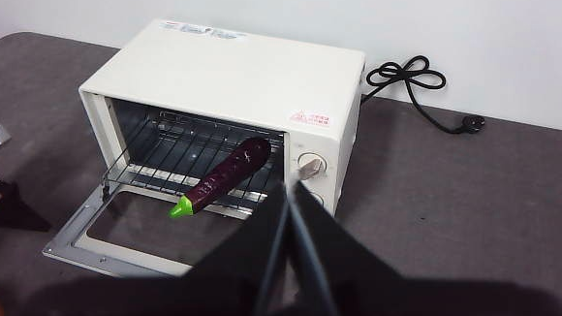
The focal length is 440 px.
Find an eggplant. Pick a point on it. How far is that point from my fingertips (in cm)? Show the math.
Where the fingertips would meet: pixel (290, 192), depth ≈ 13.4 cm
Eggplant: pixel (251, 153), depth ≈ 60.6 cm
Ahead = object depth - fingertip depth = 60.6 - 13.4 = 47.2 cm
Right of the fingertips ≈ -5.5 cm
Down from the fingertips ≈ 3.7 cm
Distance = √(ahead² + right² + down²) = √(47.2² + (-5.5)² + 3.7²) = 47.7 cm
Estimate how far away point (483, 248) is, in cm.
64.1
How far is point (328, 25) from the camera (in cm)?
85.8
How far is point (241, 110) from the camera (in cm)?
55.4
